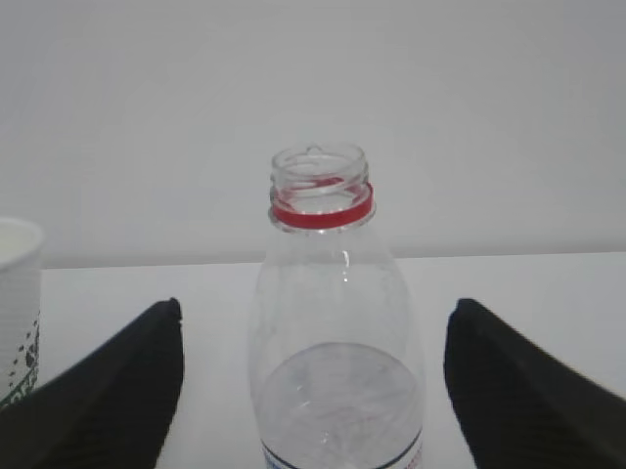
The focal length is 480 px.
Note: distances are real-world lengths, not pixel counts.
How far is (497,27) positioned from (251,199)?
277 millimetres

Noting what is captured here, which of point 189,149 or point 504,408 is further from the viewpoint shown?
point 189,149

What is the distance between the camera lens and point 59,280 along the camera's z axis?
1.606 ft

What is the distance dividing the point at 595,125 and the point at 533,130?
5.5cm

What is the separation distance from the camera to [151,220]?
510 millimetres

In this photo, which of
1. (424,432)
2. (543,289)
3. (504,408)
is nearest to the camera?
(504,408)

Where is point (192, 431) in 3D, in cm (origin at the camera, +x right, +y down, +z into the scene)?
(-7.8, 13.7, 30.8)

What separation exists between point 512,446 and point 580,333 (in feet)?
1.10

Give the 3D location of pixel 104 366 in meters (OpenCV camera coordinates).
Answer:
(-0.038, 0.027, 0.087)

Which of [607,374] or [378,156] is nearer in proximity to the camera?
[607,374]

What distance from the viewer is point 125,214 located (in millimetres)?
508

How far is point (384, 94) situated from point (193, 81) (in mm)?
176

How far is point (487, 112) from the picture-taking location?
449 millimetres

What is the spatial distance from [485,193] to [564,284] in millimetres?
112

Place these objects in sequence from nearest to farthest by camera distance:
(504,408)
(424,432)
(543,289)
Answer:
(504,408), (424,432), (543,289)

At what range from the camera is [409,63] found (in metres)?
0.43

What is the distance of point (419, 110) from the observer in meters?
0.45

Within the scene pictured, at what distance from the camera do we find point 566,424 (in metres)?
0.07

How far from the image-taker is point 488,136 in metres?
0.46

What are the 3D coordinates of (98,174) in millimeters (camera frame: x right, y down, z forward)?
(-219, -43, 488)

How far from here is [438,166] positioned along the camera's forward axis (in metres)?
0.47

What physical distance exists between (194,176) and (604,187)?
1.344 feet
